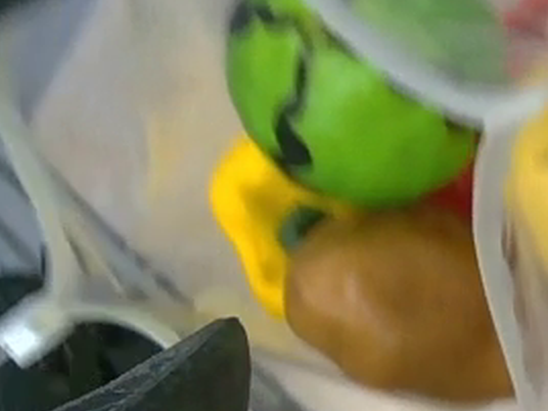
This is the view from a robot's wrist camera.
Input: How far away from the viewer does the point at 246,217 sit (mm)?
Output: 301 millimeters
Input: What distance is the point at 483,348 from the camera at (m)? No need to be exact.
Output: 0.24 meters
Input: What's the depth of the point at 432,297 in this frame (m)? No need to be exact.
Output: 0.24 meters
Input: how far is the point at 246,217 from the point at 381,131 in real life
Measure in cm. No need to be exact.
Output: 9 centimeters
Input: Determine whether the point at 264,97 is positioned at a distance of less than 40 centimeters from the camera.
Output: yes
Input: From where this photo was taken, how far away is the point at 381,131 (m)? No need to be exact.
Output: 0.22 meters
